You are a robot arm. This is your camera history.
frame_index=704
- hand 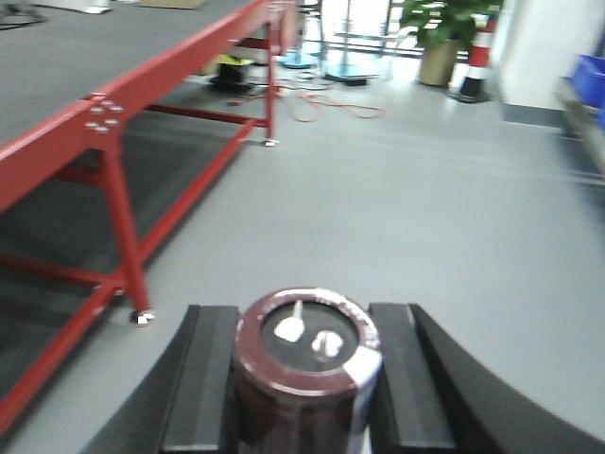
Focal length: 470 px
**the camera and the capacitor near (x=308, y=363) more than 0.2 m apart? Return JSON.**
{"answer": false}

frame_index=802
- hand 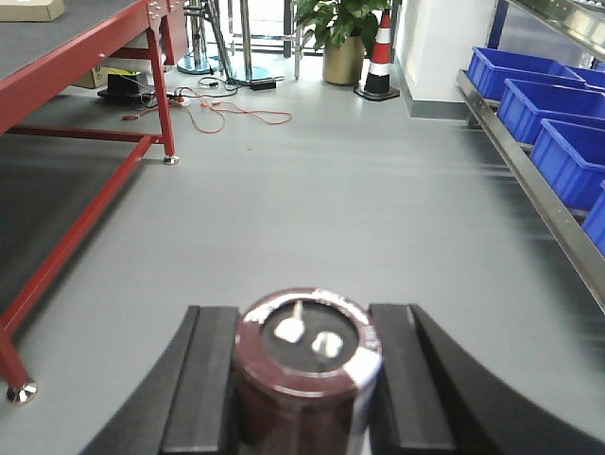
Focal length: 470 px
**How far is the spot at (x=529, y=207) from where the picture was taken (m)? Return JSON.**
{"answer_m": 2.13}

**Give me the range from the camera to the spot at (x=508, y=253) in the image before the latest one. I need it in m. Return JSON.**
{"answer_m": 1.86}

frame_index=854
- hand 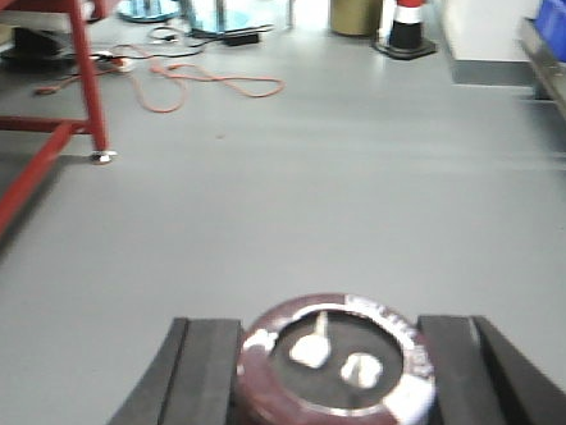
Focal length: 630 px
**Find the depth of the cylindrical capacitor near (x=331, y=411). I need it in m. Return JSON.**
{"answer_m": 0.09}

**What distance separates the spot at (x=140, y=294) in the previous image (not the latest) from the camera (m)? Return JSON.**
{"answer_m": 1.58}

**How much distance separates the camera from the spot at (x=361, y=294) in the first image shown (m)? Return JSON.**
{"answer_m": 1.64}

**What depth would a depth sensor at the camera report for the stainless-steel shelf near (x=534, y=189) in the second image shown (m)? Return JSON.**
{"answer_m": 1.63}

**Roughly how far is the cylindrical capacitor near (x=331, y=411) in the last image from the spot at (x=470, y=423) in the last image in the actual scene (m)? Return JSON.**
{"answer_m": 0.02}

